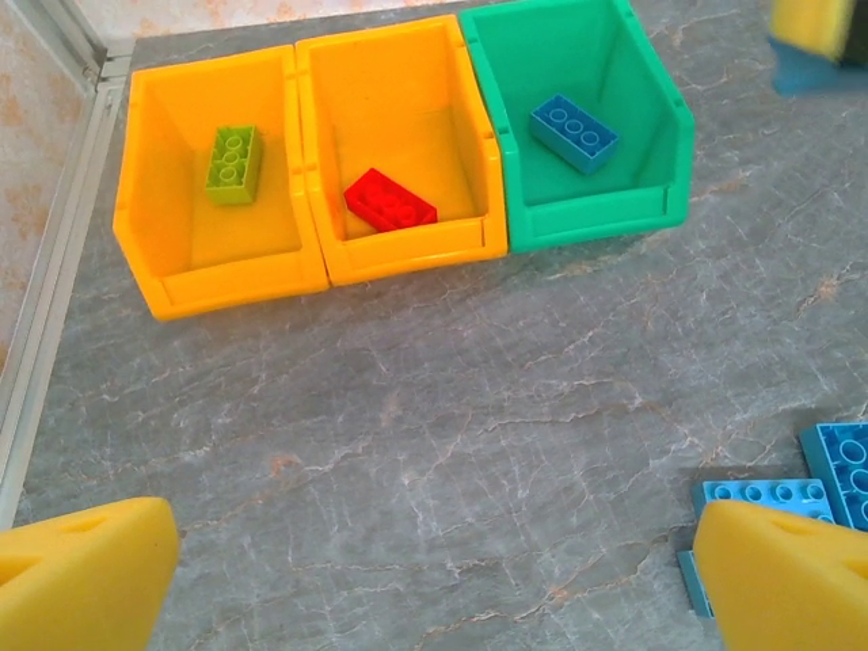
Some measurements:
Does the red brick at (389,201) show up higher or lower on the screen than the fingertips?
Higher
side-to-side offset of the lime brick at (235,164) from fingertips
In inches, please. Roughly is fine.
Left: 6 in
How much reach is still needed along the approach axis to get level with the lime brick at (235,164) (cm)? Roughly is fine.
About 35 cm
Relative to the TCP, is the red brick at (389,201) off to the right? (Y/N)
N
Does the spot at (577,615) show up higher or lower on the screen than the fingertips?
Lower
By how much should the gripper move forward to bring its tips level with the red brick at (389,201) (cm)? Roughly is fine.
About 32 cm
